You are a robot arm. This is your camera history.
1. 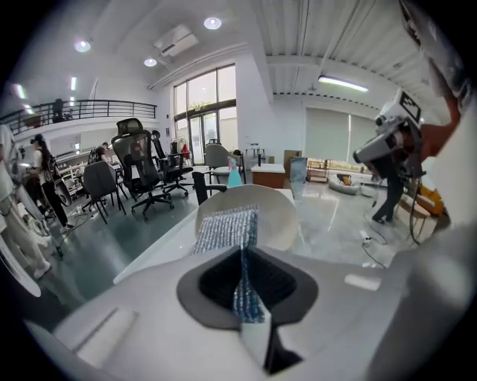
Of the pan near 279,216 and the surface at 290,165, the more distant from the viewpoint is the surface at 290,165.
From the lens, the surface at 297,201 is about 2.26 metres away.
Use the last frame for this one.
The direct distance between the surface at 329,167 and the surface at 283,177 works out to 3.66 metres.
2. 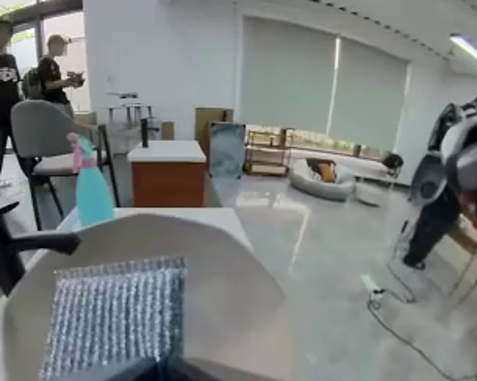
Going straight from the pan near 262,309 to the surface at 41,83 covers 3.05 metres.
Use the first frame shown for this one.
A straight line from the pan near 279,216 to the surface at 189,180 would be 3.01 metres long.
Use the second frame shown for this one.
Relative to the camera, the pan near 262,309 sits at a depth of 0.26 metres.
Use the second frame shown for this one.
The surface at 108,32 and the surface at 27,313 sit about 4.36 metres from each other.
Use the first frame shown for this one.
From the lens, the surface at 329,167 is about 3.60 metres away.
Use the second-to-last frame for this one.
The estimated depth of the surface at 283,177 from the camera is 1.34 metres.
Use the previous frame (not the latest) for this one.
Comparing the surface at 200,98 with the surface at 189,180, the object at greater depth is the surface at 200,98.
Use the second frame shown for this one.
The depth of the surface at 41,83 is 1.97 metres.
